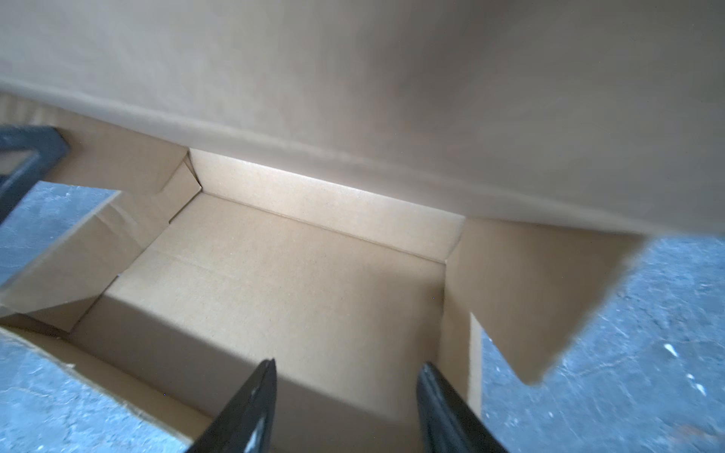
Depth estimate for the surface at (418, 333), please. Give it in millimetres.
Close to 202 millimetres.
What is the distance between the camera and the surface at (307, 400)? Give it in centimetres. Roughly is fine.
The depth is 19 centimetres.
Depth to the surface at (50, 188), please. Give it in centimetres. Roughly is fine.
That's 31 centimetres.
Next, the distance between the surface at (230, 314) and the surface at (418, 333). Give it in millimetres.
About 157 millimetres, straight-line.
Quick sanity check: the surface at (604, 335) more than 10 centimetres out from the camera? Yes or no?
Yes
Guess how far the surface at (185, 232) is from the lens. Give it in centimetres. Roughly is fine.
The camera is 26 centimetres from the surface at (185, 232).
